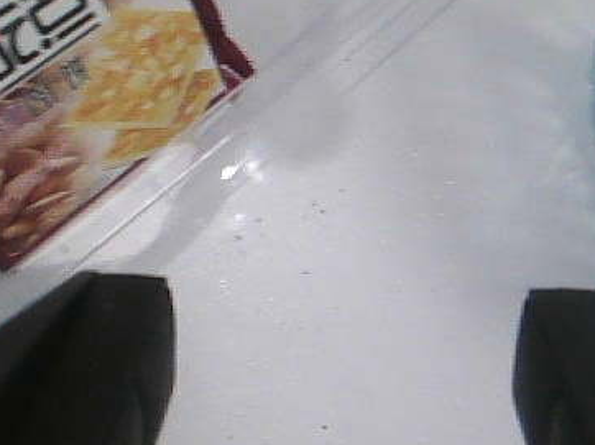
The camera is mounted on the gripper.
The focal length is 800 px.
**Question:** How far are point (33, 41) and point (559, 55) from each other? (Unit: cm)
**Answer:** Best guess: 26.4 centimetres.

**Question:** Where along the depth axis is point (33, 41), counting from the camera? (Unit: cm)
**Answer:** I'd say 30.7 centimetres.

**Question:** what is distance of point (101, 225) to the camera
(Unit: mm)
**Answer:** About 380 millimetres from the camera.

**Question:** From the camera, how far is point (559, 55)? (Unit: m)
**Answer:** Around 0.417 metres.

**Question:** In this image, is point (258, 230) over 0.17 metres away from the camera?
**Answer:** Yes

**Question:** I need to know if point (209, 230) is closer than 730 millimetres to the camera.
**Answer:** Yes

